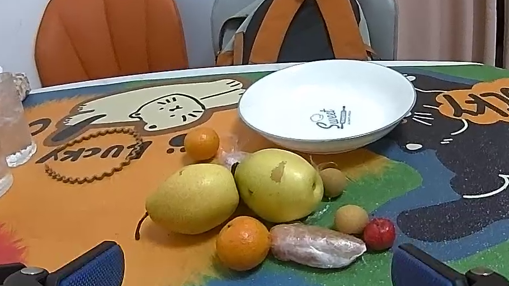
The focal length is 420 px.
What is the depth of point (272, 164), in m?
0.34
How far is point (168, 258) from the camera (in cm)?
35.4
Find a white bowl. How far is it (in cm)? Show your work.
Location: (335, 105)
Edges: (238, 106), (412, 106)
Apparent span = 412 - 238 = 174 px
True span: about 20.3 cm
Depth = focal length * true span / apparent span = 420 * 20.3 / 174 = 49.0 cm
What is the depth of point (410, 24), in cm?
160.9
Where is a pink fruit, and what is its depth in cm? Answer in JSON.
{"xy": [378, 234], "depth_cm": 31.6}
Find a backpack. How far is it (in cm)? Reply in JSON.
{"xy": [314, 22], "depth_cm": 90.7}
